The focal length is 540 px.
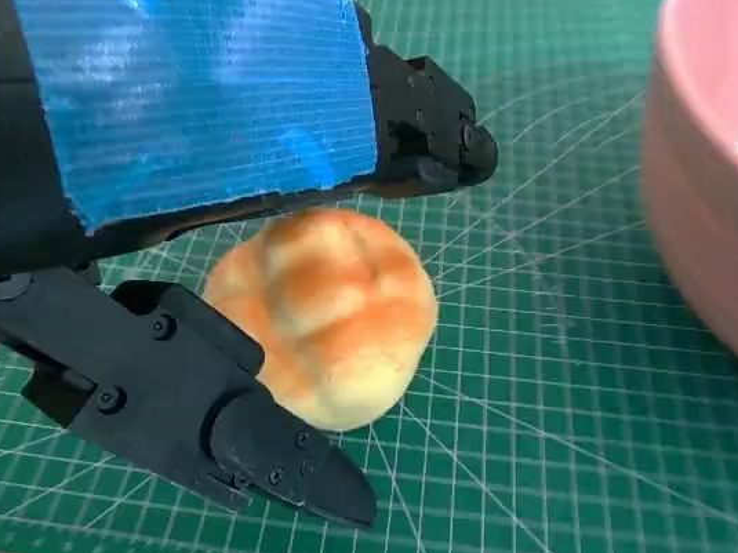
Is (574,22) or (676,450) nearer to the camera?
(676,450)

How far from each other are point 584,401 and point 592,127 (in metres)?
0.150

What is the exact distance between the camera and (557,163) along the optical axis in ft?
0.840

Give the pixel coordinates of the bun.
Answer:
[327, 313]

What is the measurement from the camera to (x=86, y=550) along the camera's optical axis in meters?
0.163

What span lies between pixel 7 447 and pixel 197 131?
17.1 cm

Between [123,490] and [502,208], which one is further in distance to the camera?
[502,208]

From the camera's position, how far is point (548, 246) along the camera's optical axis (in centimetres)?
22.7

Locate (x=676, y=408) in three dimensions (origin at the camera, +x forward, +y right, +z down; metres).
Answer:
(0.184, 0.107, 0.046)

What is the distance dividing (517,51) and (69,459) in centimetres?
29.6

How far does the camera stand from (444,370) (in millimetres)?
196

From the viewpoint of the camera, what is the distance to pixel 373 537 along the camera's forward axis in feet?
0.534

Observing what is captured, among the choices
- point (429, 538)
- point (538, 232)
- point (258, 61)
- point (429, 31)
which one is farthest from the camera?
point (429, 31)

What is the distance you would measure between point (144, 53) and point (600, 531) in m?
0.173

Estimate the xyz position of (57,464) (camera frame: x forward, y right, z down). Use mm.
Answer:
(179, -103, 62)

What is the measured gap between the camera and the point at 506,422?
0.183 metres

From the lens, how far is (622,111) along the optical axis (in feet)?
0.909

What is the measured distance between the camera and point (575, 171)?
25.3cm
